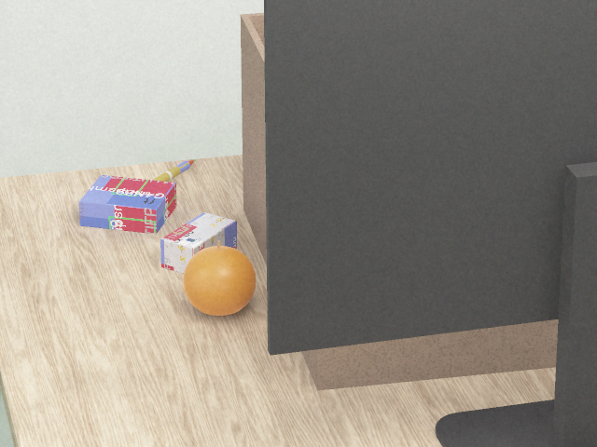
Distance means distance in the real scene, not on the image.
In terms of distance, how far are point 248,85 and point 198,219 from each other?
146 mm

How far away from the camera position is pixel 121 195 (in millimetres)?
2434

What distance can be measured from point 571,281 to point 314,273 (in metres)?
0.212

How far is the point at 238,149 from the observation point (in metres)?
2.923

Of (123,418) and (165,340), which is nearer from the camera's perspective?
(123,418)

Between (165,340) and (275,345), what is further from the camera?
(165,340)

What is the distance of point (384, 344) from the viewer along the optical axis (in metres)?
2.106

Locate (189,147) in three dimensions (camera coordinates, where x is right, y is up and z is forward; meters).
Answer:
(-0.136, 0.095, 2.907)

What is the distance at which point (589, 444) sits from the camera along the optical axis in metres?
1.966

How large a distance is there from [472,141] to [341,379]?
0.351 metres

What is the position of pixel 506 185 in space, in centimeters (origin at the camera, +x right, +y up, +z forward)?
(16.7, 3.0, 187.2)

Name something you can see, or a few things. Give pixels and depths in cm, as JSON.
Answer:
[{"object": "box", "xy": [128, 204], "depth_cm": 241.3}]

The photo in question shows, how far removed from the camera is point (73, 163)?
9.449ft

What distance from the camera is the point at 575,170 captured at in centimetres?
186.7

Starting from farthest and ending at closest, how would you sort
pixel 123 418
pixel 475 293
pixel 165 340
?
1. pixel 165 340
2. pixel 123 418
3. pixel 475 293

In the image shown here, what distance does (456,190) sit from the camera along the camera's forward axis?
1863 mm

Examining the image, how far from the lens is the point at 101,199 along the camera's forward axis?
242.4 centimetres

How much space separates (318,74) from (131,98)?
1.095 metres
